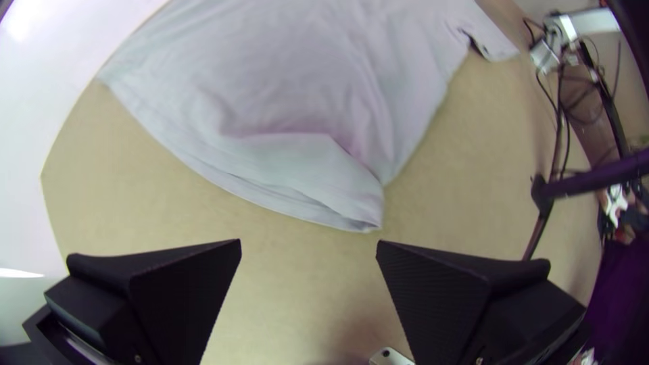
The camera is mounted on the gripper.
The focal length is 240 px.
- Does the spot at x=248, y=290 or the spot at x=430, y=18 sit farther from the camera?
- the spot at x=430, y=18
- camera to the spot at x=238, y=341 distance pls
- 19.8 cm
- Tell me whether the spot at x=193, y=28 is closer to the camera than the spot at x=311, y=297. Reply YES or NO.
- NO
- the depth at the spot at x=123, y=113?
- 25.2 cm
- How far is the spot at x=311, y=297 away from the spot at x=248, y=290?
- 6.2 cm
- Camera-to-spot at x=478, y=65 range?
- 25.2 cm
